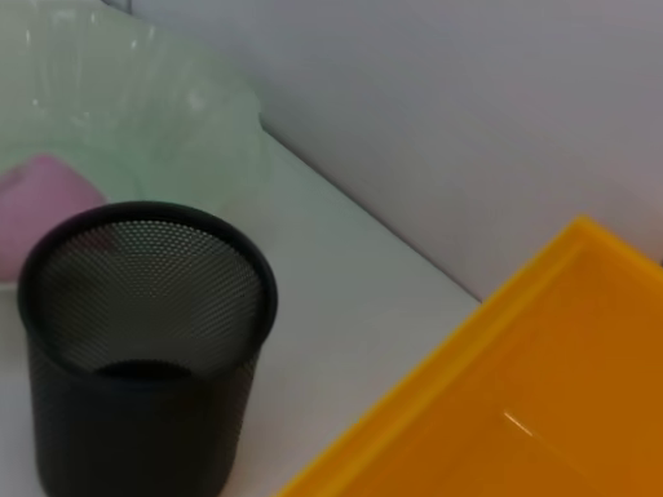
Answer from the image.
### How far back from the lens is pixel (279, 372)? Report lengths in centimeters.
approximately 38.0 cm

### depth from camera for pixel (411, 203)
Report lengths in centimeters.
approximately 45.3 cm

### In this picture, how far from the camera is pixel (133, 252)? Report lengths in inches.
approximately 11.8 in

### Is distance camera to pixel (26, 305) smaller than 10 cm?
no

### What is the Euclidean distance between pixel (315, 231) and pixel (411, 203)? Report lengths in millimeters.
approximately 58 mm

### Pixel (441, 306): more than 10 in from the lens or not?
yes

